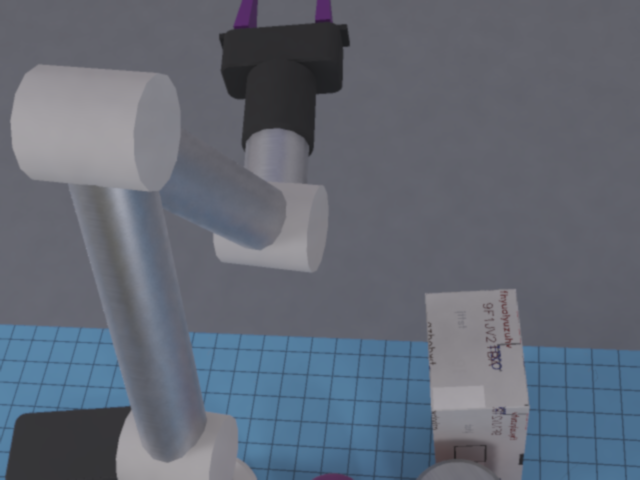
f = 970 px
Depth-wise, which is further back, the spot at pixel (117,45) or the spot at pixel (255,153)? The spot at pixel (117,45).
The box at (478,379) from the phone at (66,444), distance (cm)? 39.0 cm.
distance from camera to the phone at (66,444) (cm)? 86.8 cm.
